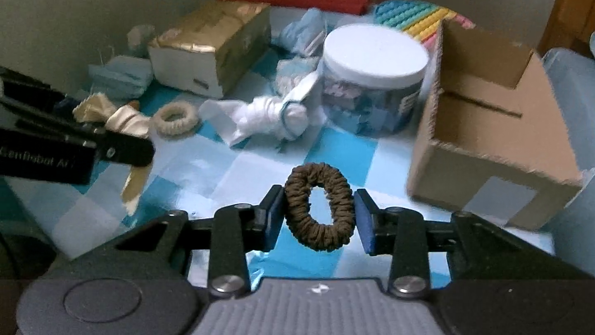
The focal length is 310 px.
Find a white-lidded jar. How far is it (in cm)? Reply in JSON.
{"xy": [372, 66], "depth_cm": 24.8}
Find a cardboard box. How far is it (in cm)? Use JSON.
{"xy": [203, 56], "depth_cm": 27.8}
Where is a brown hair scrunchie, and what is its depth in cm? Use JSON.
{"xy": [317, 236], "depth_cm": 13.5}
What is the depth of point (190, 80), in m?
0.302
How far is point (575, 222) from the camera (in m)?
0.481
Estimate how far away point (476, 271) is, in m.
0.061
